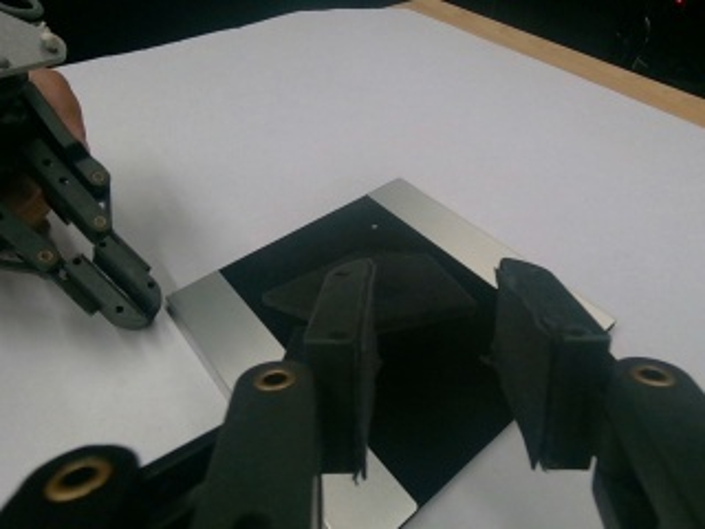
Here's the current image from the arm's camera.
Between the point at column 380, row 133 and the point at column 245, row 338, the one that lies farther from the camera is the point at column 380, row 133.
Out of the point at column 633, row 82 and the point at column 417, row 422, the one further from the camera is the point at column 633, row 82.
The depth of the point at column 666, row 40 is 52 in.
